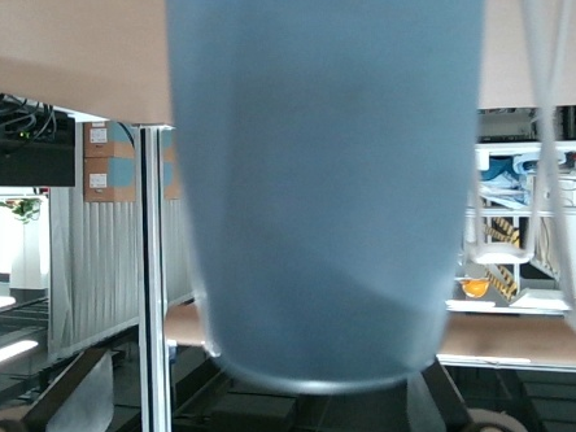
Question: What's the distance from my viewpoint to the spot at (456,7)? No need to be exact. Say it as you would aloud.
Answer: Eleven centimetres.

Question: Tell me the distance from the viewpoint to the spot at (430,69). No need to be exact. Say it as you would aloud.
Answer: Eleven centimetres.

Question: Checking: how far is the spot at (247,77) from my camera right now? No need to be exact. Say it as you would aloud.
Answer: Eleven centimetres.

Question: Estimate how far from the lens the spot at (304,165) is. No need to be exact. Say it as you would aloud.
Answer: Eleven centimetres.

